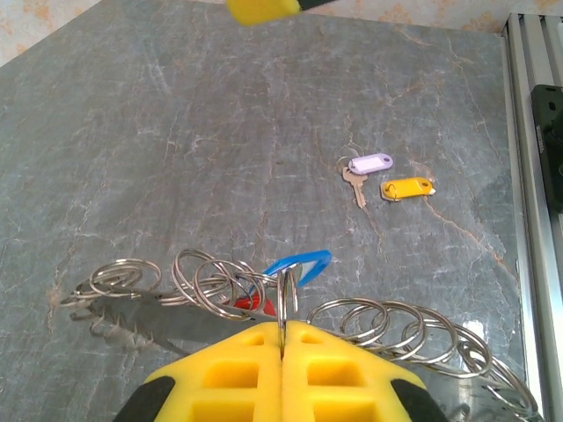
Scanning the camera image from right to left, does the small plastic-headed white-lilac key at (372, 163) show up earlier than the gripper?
yes
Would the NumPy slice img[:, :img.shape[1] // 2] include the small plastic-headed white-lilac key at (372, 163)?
no
